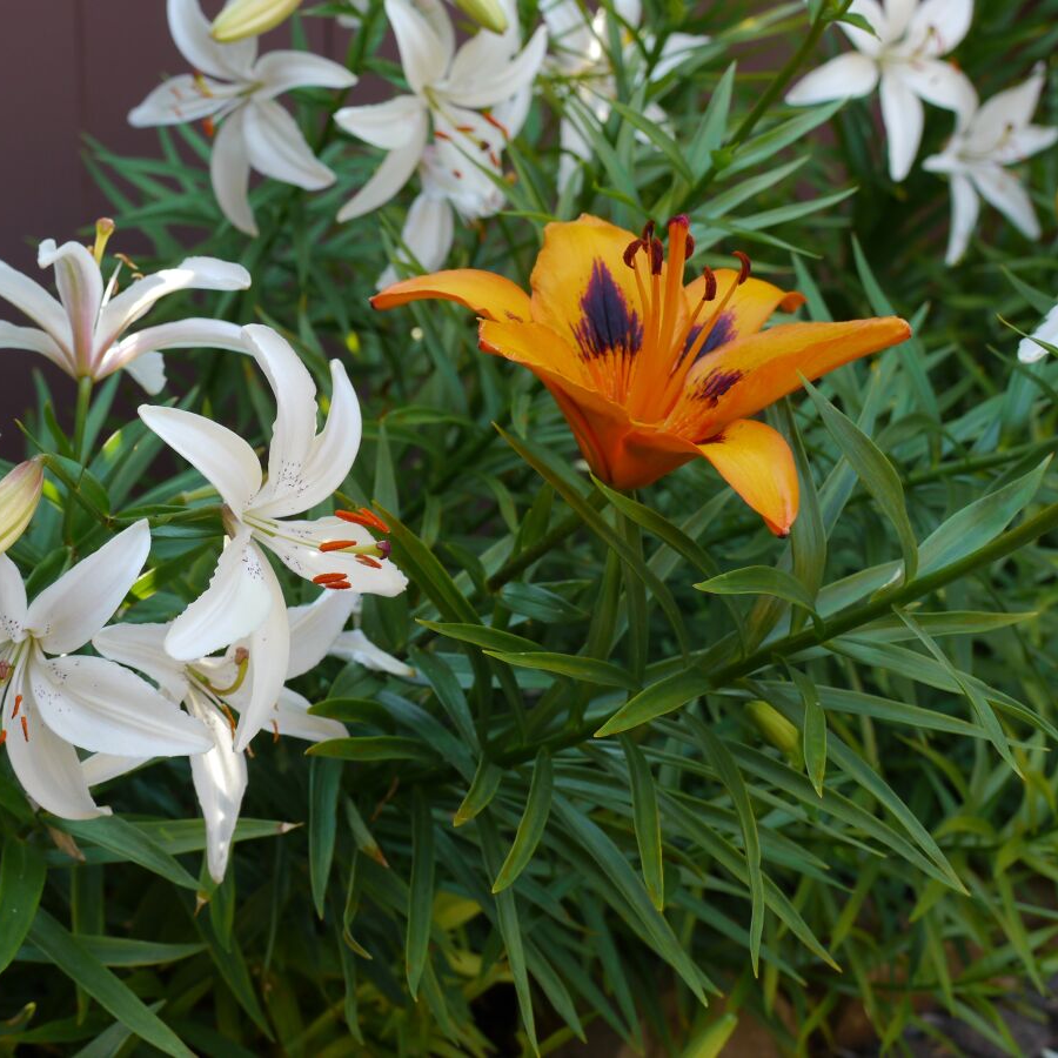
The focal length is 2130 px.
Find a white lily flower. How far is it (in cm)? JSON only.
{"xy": [274, 520], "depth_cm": 68.3}
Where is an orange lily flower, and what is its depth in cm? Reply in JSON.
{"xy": [657, 353], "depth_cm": 70.1}
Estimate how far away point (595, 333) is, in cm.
71.2
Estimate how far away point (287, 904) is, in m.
0.931
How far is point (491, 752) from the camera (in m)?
0.788
